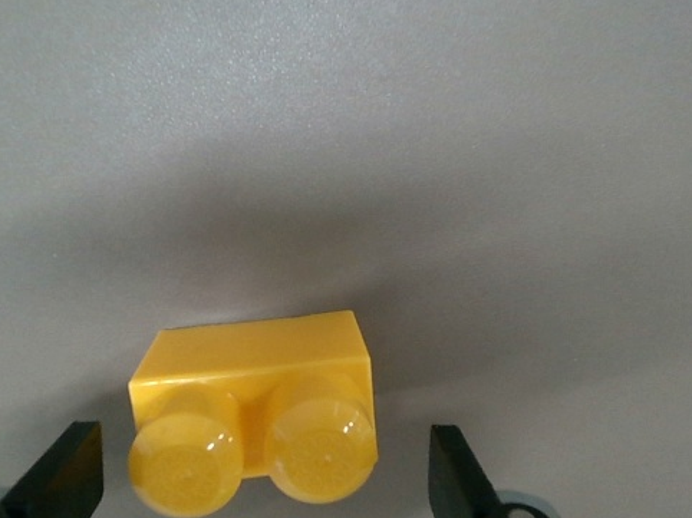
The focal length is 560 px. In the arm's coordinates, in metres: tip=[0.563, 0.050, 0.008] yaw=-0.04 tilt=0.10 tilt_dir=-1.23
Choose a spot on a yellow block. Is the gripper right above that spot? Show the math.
Yellow block: pixel (256, 415)
Where the gripper would land: (268, 437)
Error right in the image ≈ -0.002 m
Error up in the image ≈ 0.021 m
Image right, in the arm's axes = (cos(yaw), sin(yaw)) = (cos(-0.04), sin(-0.04)) = (0.999, -0.040)
Image up, in the arm's axes = (-sin(yaw), cos(yaw)) = (0.040, 0.999)
Move = error right × image right + error up × image up = -0.002 × (0.999, -0.040) + 0.021 × (0.040, 0.999) = (-0.001, 0.021) m
New position = tip + move = (0.563, 0.050) + (-0.001, 0.021) = (0.562, 0.071) m
Distance to move = √((-0.001)² + 0.021²) = 0.021 m
Lined up (within 0.02 m)? 0.021 ≥ 0.02, so no
